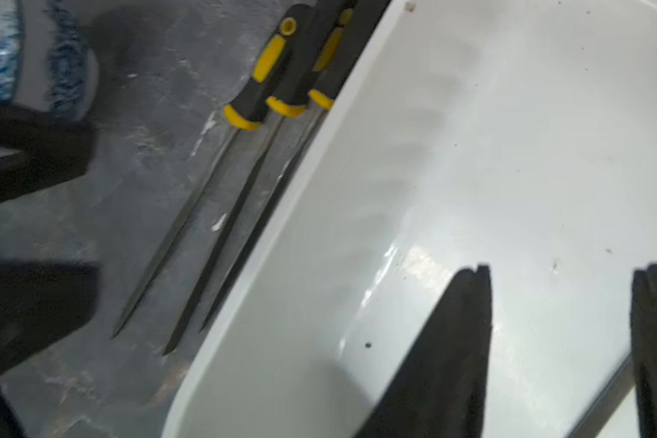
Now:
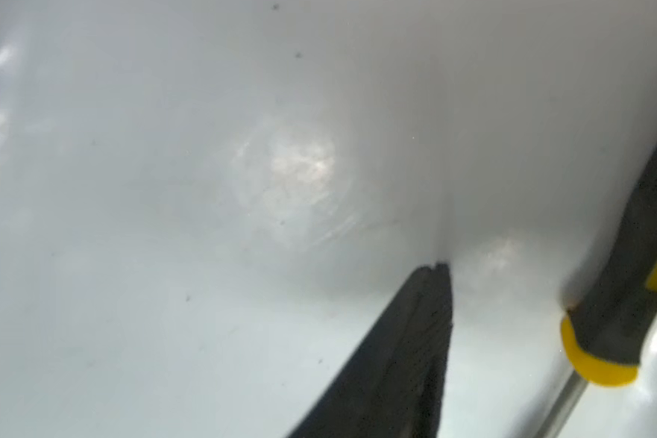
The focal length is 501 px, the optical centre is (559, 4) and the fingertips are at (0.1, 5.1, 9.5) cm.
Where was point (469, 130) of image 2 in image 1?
[655, 122]
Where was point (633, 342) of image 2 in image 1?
out of view
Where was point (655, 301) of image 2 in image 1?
out of view
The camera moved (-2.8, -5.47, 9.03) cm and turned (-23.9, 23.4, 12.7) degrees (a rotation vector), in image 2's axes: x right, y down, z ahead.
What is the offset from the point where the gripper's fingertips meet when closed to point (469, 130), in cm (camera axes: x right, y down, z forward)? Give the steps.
In image 1: (655, 122)
Lens distortion: small
Without the rotation = (655, 122) rotated by (23.9, -23.4, -12.7) degrees = (446, -92)
Disparity in y = -92 - 130 = -222 px
Pixels from centre = -92 - 4 = -96 px
Depth = (focal length * move down - pixels from centre * move ahead) / disparity = (501 * (-5.47) - (-96) * 9.03) / (-222) = (-2740.47 - (-866.88)) / (-222) = -1873.59 / (-222) = 8.4 cm
Right of the camera = (x - centre x) * depth / focal length = (469 - 559) * 8.4 / 501 = -1.5 cm
Down from the camera = (y - centre y) * depth / focal length = (130 - 4) * 8.4 / 501 = 2.1 cm
From the fingertips = (right, down, depth) - fingertips = (-1.5, 2.1, 8.4) - (0.1, 5.1, 9.5) = (-1.6, -3.0, -1.1) cm
Is that point where the fingertips would close? no
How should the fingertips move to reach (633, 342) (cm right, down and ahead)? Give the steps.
In image 1: out of view, so can't triangulate
Depth by eye ≈ 9.8 cm
Right of the camera ≈ 1.5 cm
Down from the camera ≈ 6.2 cm
From the fingertips = (right, down, depth) - fingertips = (1.5, 6.2, 9.8) - (0.1, 5.1, 9.5) = (1.4, 1.1, 0.3) cm
Is that point where the fingertips would close? maybe
